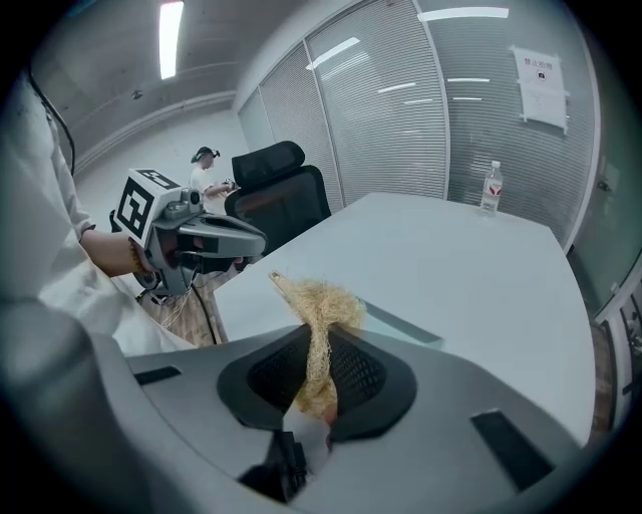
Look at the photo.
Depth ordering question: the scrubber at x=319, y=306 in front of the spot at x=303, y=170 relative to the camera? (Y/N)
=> Y
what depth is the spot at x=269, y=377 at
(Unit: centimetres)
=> Roughly 5.7 cm
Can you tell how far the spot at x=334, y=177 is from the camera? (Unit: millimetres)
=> Roughly 1538 mm
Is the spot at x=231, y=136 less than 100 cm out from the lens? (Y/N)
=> N
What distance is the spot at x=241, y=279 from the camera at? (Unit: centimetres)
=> Roughly 45.2 cm
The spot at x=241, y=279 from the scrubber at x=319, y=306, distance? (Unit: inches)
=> Roughly 17.0 in
